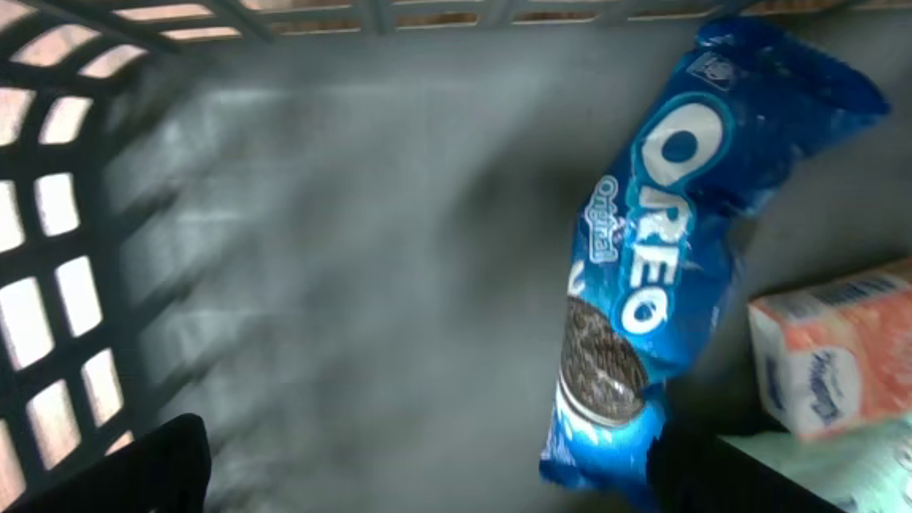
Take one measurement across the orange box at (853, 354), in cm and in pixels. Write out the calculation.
Physical size ≈ 5.3 cm
Edges: (834, 281), (871, 421)
Size in pixels = √((871 − 834)² + (421 − 281)²) = 145 px
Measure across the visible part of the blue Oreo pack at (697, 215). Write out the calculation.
Physical size ≈ 17.5 cm
Edges: (540, 461), (806, 46)
Size in pixels = √((806 − 540)² + (461 − 46)²) = 493 px
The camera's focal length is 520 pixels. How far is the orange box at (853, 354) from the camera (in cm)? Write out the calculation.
Distance from the camera = focal length × physical size / size in pixels = 520 × 5.3 / 145 = 19.0 cm
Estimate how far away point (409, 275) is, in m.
0.201
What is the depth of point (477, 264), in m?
0.200
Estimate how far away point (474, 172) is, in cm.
19.0
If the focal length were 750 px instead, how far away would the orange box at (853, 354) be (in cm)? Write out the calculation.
Distance from the camera = focal length × physical size / size in pixels = 750 × 5.3 / 145 = 27.4 cm
